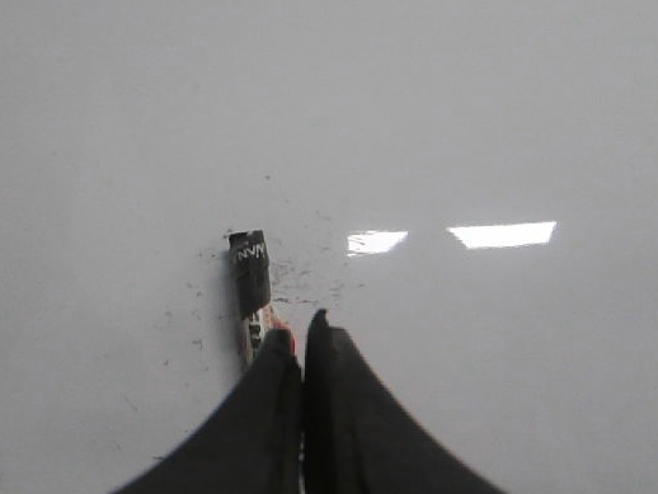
<question>For the log: distance between pixel <153, 394> and pixel <117, 220> in mm?</question>
<answer>102</answer>
<question>Judging from the image, how far is pixel <471, 320> from pixel <647, 184> in mm?</question>
<answer>131</answer>
<question>How far off is pixel <551, 276> from whoever took this picture in mm?</question>
<answer>370</answer>
<question>i need the depth for pixel <128, 243>
Measure in mm.</question>
<answer>360</answer>
<question>Tell me the distance between pixel <128, 243> and pixel <201, 394>. Measure in mm.</question>
<answer>97</answer>
<question>Let me know the depth of pixel <647, 184>. Measure in mm.</question>
<answer>375</answer>
<question>Checking: how far is pixel <471, 320> from my camera right now in mm?</question>
<answer>367</answer>
<question>the depth at pixel <117, 220> in mm?</question>
<answer>360</answer>
